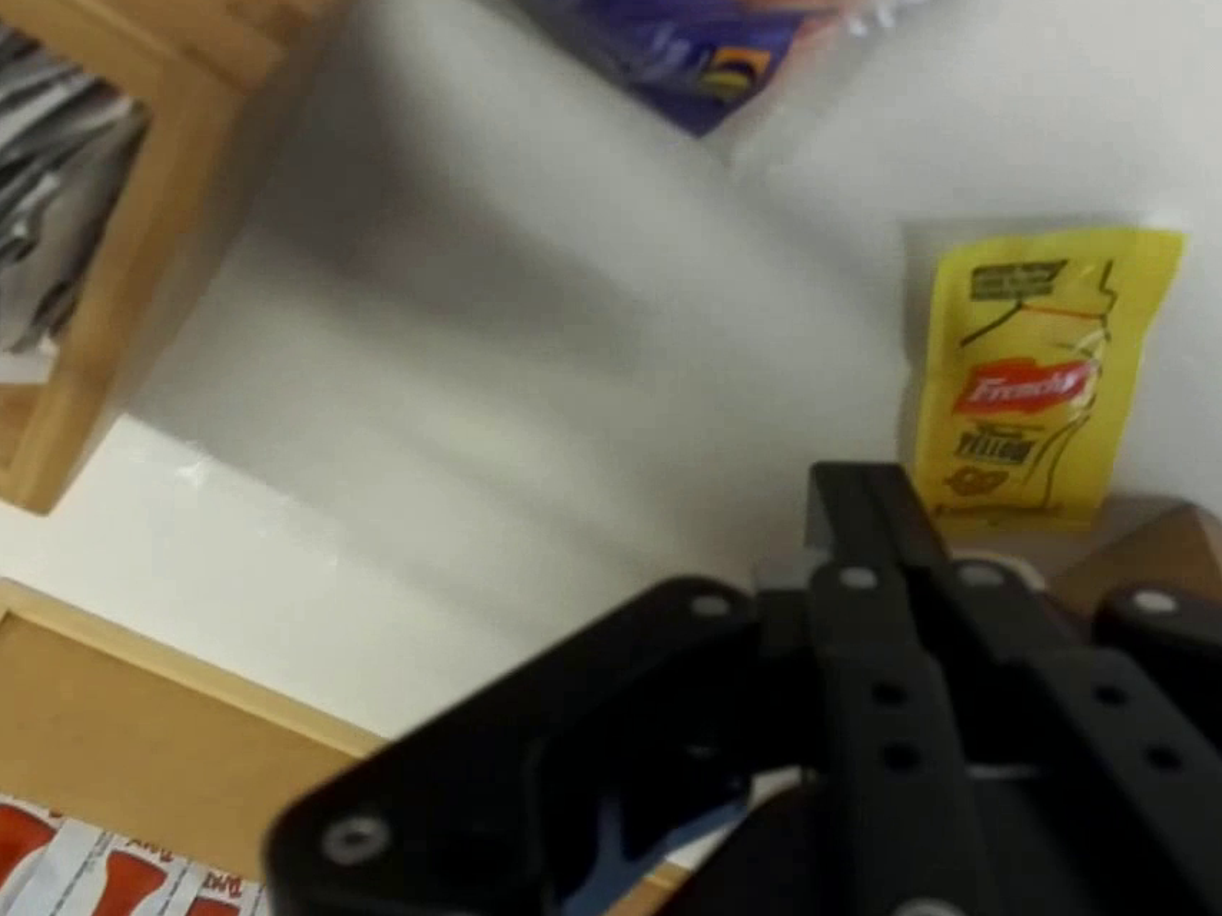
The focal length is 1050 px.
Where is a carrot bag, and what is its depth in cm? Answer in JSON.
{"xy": [696, 0], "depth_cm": 13.4}
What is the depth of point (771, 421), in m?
0.22
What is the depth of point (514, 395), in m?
0.22
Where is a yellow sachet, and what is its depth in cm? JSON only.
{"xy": [1046, 296], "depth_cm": 19.0}
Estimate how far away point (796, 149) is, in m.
0.18
